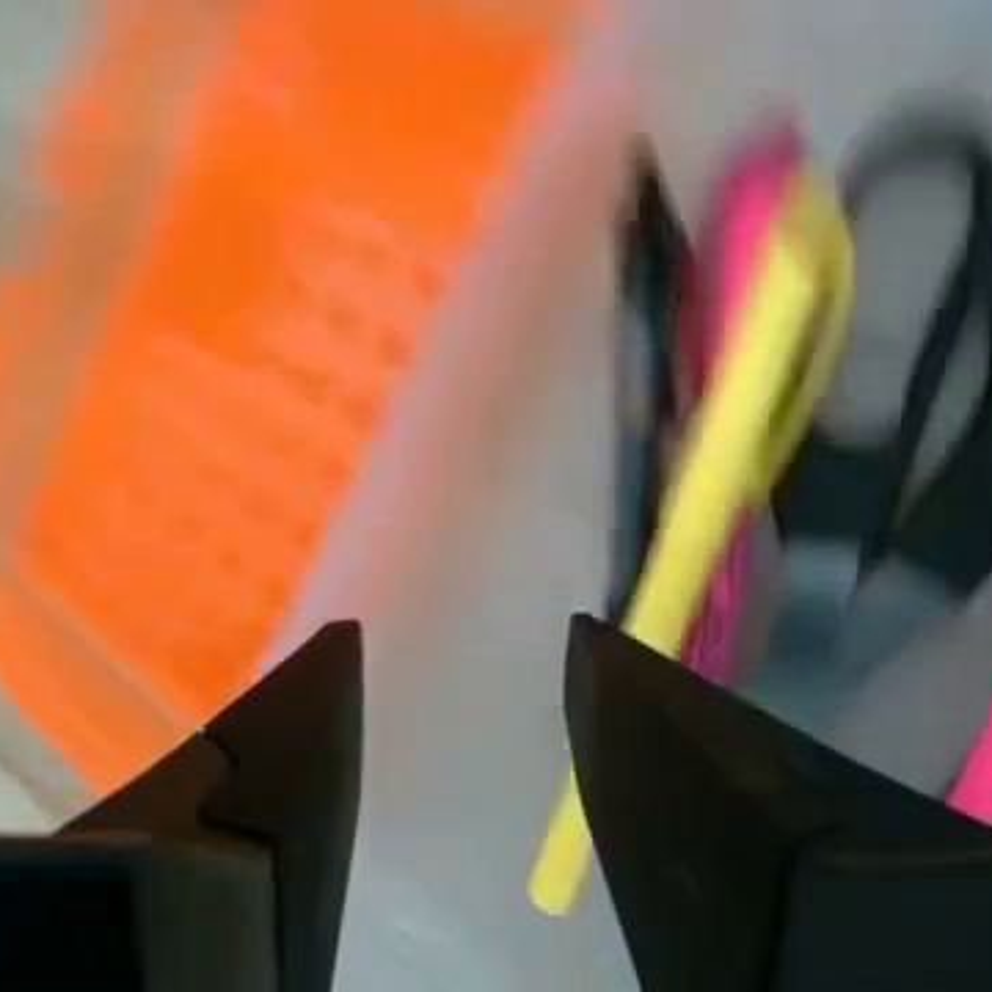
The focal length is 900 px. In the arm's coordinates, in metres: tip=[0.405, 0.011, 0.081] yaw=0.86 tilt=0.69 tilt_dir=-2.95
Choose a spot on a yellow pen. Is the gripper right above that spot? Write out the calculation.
Yellow pen: at (704, 524)
Where the gripper would land: (653, 609)
Error right in the image ≈ 0.018 m
Error up in the image ≈ 0.016 m
Image right, in the arm's axes = (cos(yaw), sin(yaw)) = (cos(0.86), sin(0.86)) = (0.652, 0.758)
Image up, in the arm's axes = (-sin(yaw), cos(yaw)) = (-0.758, 0.652)
Move = error right · image right + error up · image up = 0.018 · (0.652, 0.758) + 0.016 · (-0.758, 0.652) = (0.000, 0.024) m
Goal = tip + move = (0.405, 0.011) + (0.000, 0.024) = (0.405, 0.035) m
Distance to move = √(0.000² + 0.024²) = 0.024 m
Lined up (within 0.02 m)? 0.024 ≥ 0.02, so no
